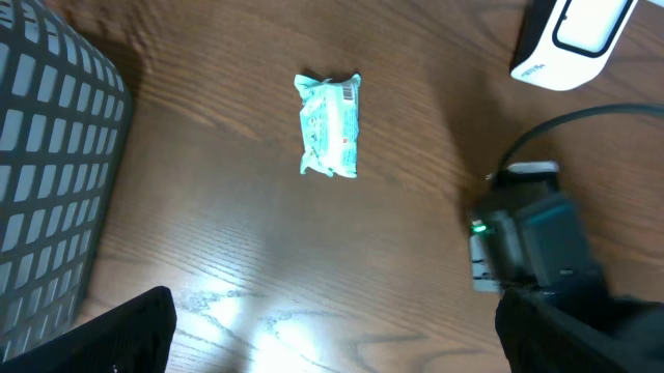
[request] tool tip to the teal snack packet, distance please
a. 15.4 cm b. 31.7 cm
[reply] b
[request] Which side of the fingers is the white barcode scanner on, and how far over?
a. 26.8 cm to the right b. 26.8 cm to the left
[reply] a
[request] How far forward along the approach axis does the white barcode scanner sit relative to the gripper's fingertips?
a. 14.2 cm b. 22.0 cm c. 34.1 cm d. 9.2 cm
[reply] c
